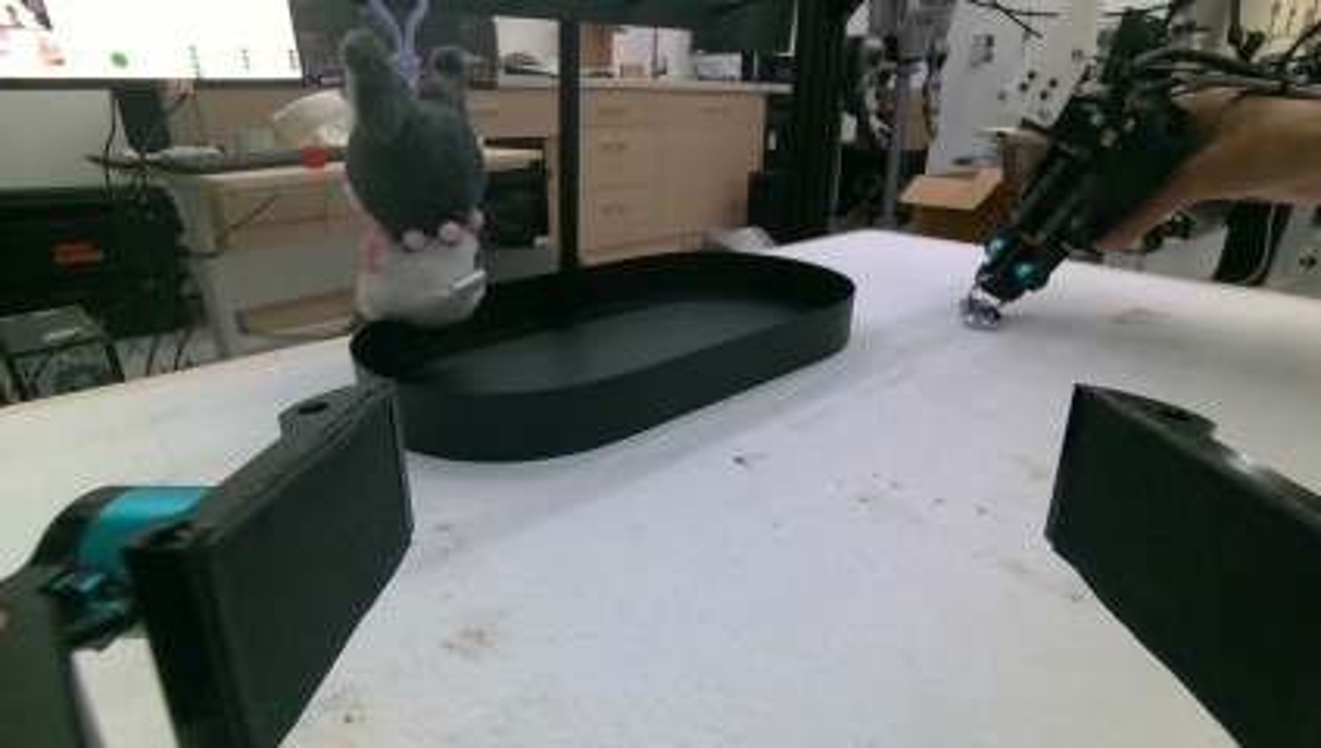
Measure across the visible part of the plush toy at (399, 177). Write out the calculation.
Actual size ~ 5.9 cm
Edge pixels: (347, 180), (484, 173)
Apparent size = sqrt((484 - 347)**2 + (180 - 173)**2) = 137 px
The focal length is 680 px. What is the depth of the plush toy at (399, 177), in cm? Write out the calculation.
Depth = focal length * actual size / apparent size = 680 * 5.9 / 137 = 29.3 cm
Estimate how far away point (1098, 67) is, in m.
0.386
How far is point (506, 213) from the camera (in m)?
2.879
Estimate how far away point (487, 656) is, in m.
0.170
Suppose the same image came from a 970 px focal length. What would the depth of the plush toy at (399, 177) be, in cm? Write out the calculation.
Depth = focal length * actual size / apparent size = 970 * 5.9 / 137 = 41.8 cm
